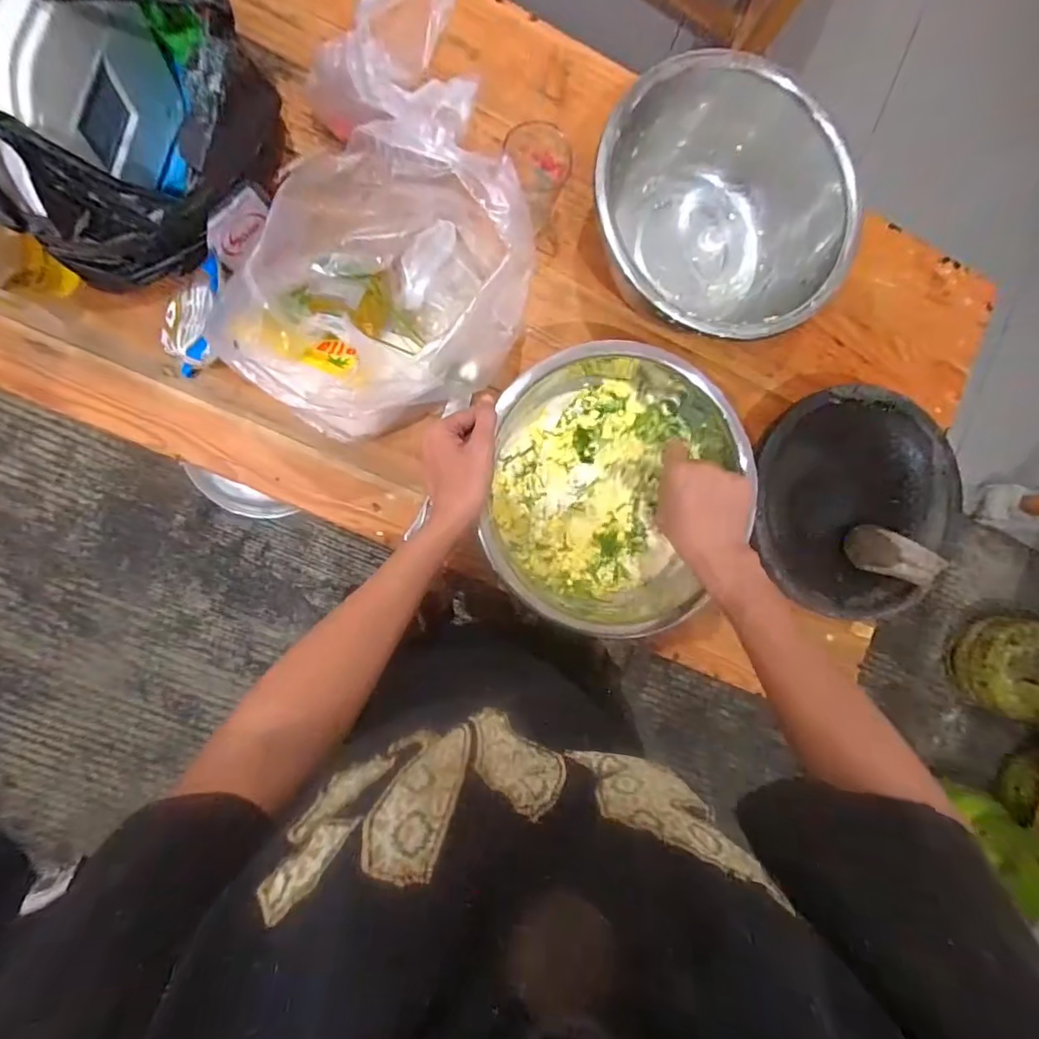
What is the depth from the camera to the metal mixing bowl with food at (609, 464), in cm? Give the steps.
Edges: (618, 340), (618, 639)
Physical size across the view ~ 29.8 cm
Size in the image = 639 - 340 = 299 px
Focal length ~ 550 px
Depth = focal length * physical size / size in the image = 550 * 29.8 / 299 = 54.8 cm
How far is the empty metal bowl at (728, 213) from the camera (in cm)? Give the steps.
Edges: (726, 49), (726, 340)
Physical size across the view ~ 30.0 cm
Size in the image = 340 - 49 = 291 px
Depth = focal length * physical size / size in the image = 550 * 30.0 / 291 = 56.7 cm
